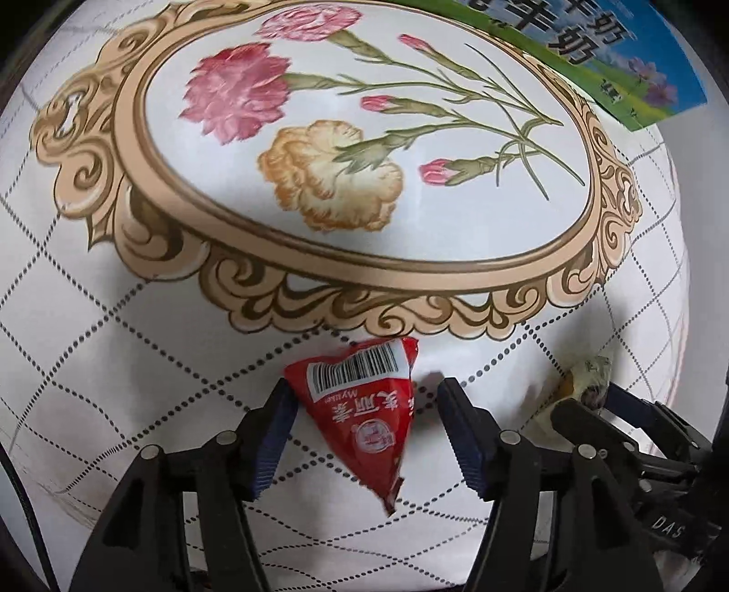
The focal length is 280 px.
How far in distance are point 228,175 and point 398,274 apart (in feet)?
0.24

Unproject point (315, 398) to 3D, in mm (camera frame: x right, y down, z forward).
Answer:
(-18, 33, 96)

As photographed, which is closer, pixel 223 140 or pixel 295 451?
pixel 223 140

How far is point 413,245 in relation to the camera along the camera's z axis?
0.10 metres

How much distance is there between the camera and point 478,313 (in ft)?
0.37

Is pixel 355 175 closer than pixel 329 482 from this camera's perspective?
Yes

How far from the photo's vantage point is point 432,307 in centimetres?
11.0

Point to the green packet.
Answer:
(588, 378)

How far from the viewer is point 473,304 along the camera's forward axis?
113 mm

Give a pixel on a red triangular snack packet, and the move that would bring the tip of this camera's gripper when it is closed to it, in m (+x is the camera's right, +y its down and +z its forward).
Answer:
[365,410], offset (0.000, 0.001, -0.038)

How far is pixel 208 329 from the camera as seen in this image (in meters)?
0.10

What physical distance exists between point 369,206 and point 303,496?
0.14 m

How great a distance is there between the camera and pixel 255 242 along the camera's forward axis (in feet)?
0.30

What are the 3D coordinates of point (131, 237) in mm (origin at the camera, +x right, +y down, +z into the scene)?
(-94, -28, 79)

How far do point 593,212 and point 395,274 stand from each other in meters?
0.13

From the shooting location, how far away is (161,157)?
0.249 ft

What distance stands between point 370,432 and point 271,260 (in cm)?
7.0

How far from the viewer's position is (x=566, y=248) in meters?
0.12
